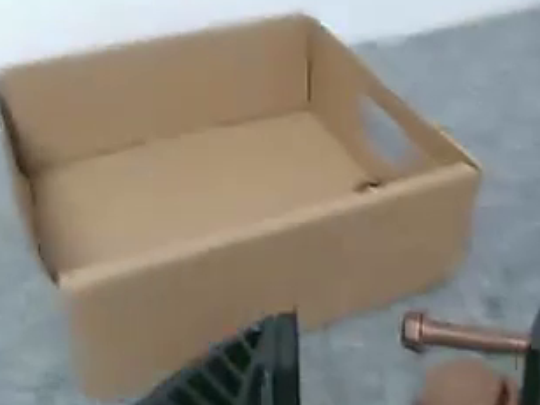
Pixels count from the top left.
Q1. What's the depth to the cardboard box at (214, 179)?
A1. In camera coordinates, the cardboard box at (214, 179) has a depth of 17.9 in.

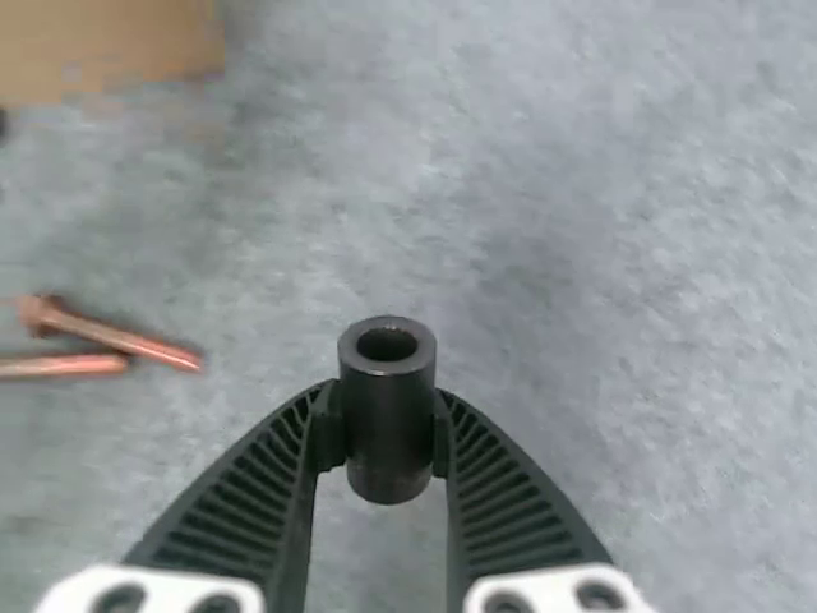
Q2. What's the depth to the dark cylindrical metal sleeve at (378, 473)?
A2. In camera coordinates, the dark cylindrical metal sleeve at (378, 473) has a depth of 4.5 in.

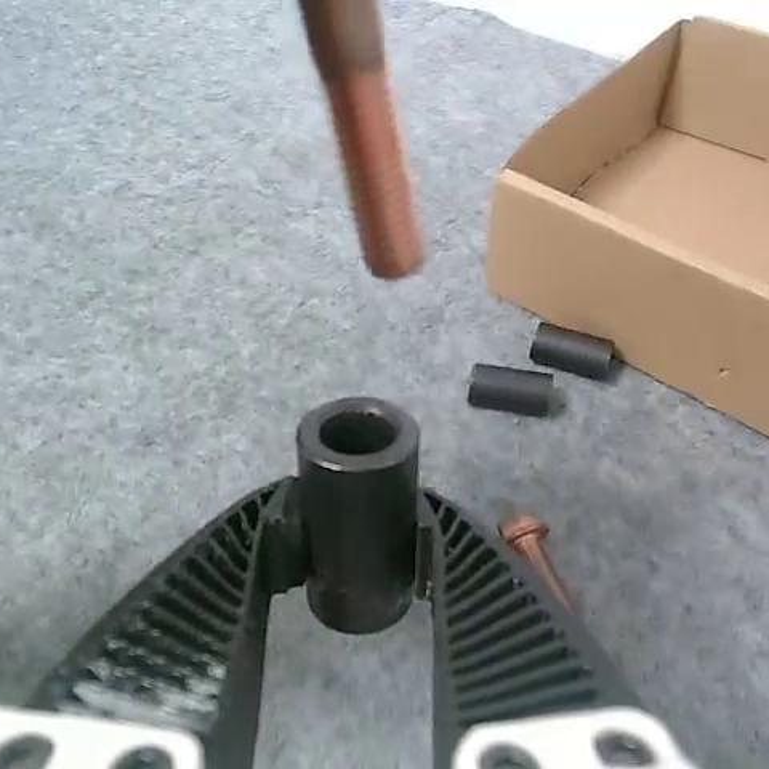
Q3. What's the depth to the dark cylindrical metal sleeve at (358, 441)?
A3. In camera coordinates, the dark cylindrical metal sleeve at (358, 441) has a depth of 4.9 in.

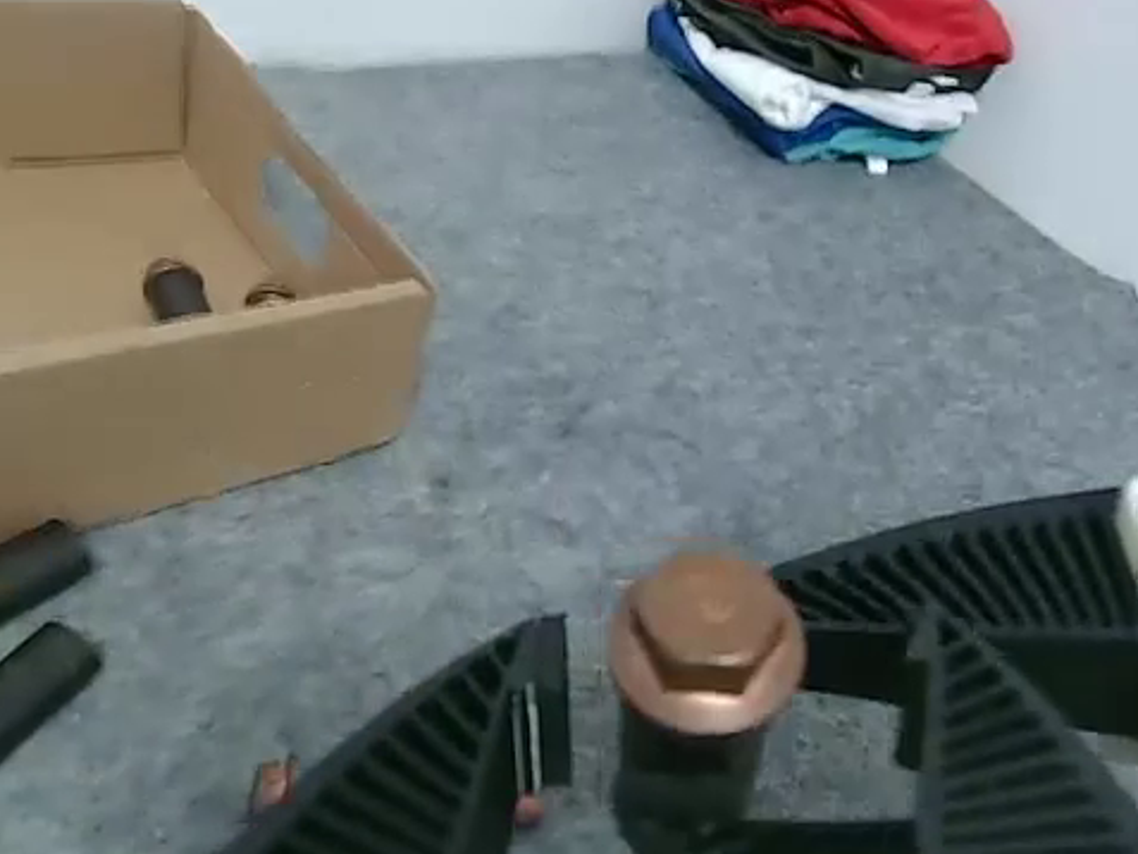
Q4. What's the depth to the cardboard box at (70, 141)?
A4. In camera coordinates, the cardboard box at (70, 141) has a depth of 16.6 in.

